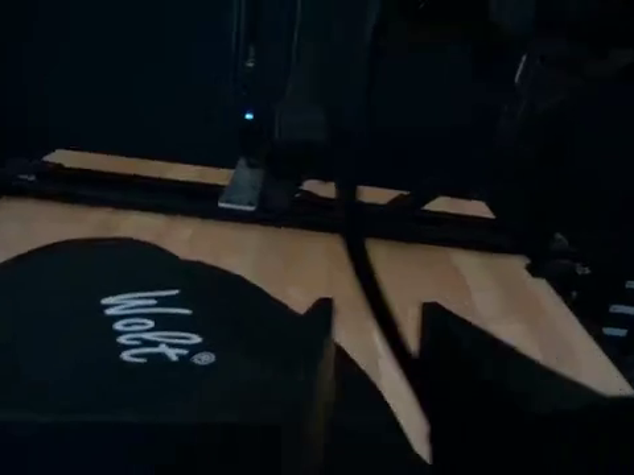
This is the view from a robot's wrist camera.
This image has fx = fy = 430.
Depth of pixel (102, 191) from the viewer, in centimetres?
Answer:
59
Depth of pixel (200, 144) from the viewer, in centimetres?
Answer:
118
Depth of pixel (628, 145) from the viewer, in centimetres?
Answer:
56
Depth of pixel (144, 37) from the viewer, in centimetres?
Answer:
107
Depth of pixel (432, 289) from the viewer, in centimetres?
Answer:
52
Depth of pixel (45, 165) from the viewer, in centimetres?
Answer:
65
